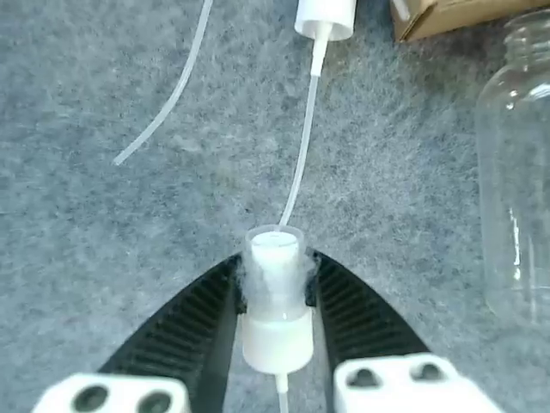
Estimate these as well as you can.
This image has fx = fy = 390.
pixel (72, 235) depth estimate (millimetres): 192
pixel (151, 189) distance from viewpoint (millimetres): 184
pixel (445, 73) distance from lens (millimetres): 162
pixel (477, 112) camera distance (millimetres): 164
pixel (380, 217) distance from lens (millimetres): 175
